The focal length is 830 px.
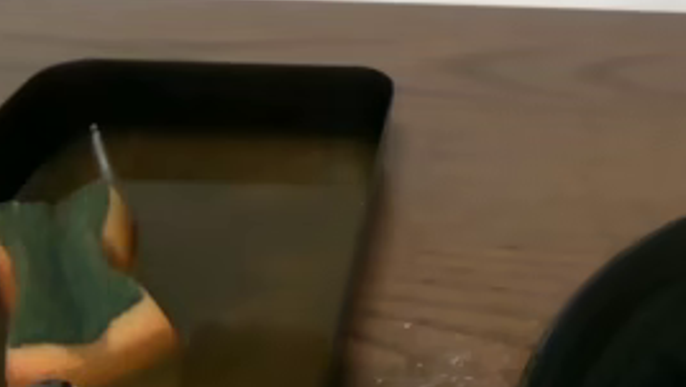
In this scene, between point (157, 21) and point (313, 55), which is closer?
point (313, 55)

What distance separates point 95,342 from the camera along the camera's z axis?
314mm

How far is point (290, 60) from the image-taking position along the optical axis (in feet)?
1.773

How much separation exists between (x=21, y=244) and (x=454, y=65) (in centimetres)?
27.6

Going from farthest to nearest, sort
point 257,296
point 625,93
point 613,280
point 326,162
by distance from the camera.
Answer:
point 625,93 → point 326,162 → point 257,296 → point 613,280

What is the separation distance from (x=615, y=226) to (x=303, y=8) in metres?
0.313

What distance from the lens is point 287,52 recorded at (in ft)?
1.797

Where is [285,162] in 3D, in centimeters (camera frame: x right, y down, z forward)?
(-2.7, -1.6, 43.4)

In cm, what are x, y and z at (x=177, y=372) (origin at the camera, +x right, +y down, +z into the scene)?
(-5.9, 6.5, 32.5)

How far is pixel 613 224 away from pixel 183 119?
0.234 m

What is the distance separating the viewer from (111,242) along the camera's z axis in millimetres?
368

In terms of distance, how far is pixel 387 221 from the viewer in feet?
1.292

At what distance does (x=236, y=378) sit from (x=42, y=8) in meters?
0.408

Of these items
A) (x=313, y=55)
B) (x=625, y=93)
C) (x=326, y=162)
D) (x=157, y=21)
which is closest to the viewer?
(x=326, y=162)

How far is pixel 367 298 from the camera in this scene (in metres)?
0.354

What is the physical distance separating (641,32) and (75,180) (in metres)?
0.365

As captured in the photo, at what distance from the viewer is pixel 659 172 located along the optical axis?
1.343 feet

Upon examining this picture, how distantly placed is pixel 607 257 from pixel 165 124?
0.248 meters

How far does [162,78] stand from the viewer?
455 mm

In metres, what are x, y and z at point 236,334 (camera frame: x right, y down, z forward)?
(-0.039, 0.054, 0.338)

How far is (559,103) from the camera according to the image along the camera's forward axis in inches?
18.60

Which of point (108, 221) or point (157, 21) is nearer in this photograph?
point (108, 221)

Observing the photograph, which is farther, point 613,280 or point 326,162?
point 326,162
